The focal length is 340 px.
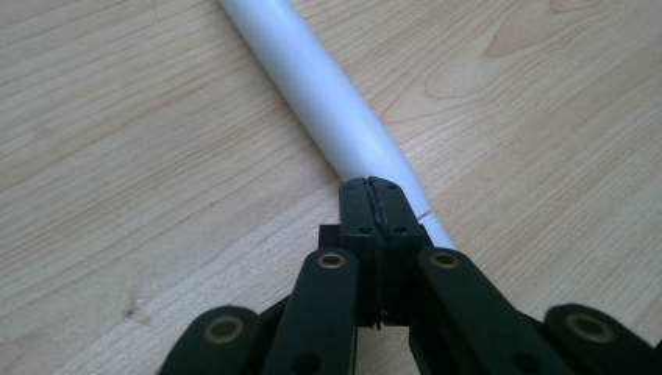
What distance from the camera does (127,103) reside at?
0.458 feet

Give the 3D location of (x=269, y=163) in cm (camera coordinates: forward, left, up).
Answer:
(13.5, 2.5, 1.0)

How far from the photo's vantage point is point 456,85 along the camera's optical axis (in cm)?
15.8

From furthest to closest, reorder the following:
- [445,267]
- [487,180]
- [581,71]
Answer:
[581,71] > [487,180] > [445,267]

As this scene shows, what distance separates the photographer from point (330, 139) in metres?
0.127

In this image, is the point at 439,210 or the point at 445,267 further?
the point at 439,210

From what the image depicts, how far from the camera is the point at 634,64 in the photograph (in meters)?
0.174

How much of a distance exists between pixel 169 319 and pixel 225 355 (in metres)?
0.072

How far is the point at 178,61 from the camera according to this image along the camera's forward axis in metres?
0.150

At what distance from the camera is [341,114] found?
12.5 cm

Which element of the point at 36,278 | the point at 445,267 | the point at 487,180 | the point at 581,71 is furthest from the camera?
the point at 581,71

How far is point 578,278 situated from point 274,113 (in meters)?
0.137

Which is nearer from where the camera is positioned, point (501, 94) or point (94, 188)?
point (94, 188)

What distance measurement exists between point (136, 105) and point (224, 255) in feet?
0.245

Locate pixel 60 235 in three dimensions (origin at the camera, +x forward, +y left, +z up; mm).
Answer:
(118, 95, -17)

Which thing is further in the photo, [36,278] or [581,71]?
[581,71]

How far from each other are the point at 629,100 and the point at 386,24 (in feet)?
0.408

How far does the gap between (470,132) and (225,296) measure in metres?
0.120

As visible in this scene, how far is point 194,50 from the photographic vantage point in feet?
0.500

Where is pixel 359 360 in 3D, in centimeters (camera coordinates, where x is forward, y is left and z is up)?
(11.2, -0.9, -5.7)

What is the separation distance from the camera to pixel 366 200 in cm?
9.0

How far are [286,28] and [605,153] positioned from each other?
0.490ft

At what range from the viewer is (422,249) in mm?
77
